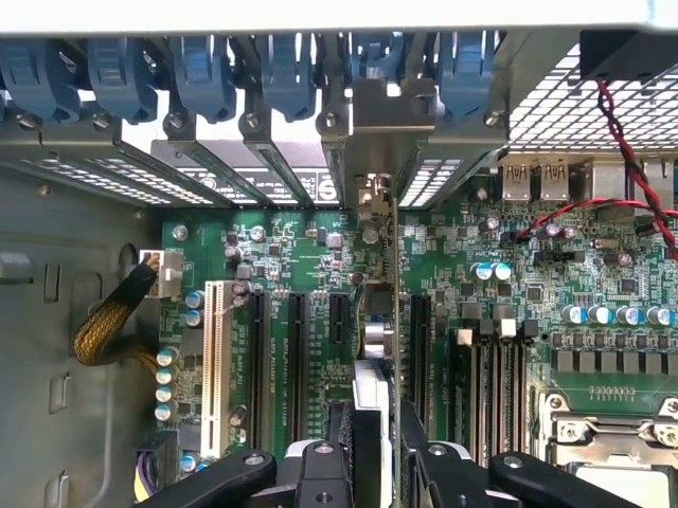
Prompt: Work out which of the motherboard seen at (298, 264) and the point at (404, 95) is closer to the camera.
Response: The point at (404, 95).

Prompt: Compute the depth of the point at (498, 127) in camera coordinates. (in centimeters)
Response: 10.5 centimeters.

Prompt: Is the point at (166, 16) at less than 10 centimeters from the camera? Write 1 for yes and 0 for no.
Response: 1

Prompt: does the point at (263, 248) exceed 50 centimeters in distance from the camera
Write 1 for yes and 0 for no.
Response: 0

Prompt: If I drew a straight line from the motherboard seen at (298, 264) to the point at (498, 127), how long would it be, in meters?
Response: 0.133 meters.

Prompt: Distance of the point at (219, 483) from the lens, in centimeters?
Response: 9.1 centimeters.

